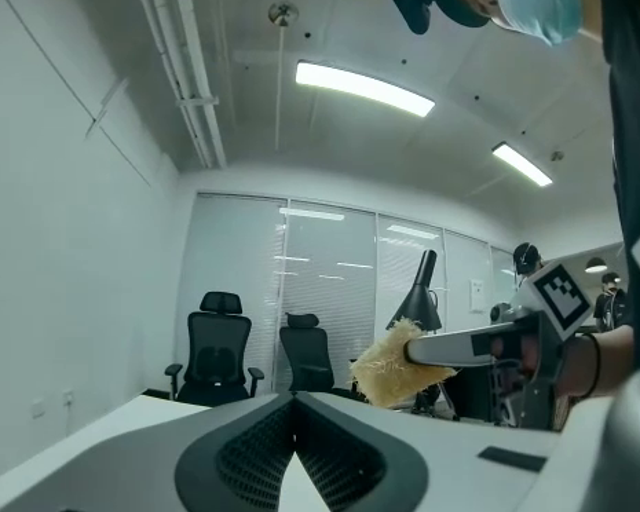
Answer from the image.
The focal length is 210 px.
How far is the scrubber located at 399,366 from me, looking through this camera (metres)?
approx. 0.177 metres
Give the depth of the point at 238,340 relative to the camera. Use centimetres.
approx. 149.4 centimetres
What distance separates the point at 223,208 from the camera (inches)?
approx. 88.2 inches
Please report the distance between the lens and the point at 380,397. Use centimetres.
approx. 16.6 centimetres
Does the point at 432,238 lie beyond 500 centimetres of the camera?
nope
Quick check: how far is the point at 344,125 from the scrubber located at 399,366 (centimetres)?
approx. 330.4 centimetres
